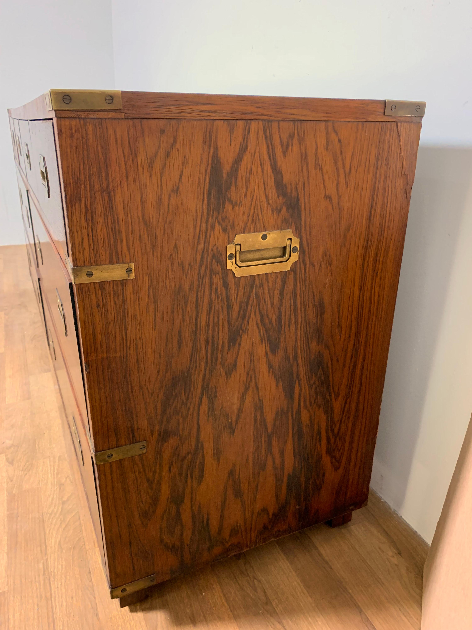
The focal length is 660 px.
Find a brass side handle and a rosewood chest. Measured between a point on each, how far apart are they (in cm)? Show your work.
Brass side handle: at (262, 253), depth ≈ 90.7 cm
Rosewood chest: at (216, 309), depth ≈ 90.7 cm
Offset across the image ≈ 10.1 cm
Depth offset = 90.7 − 90.7 = 0.0 cm
Total distance = √(offset across the image² + depth offset²) = √(10.1² + 0.0²) = 10.1 cm
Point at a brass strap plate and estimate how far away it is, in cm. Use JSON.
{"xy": [84, 99], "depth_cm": 74.2}
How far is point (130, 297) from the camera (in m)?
0.848
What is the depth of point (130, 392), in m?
0.896
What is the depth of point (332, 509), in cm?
117.9
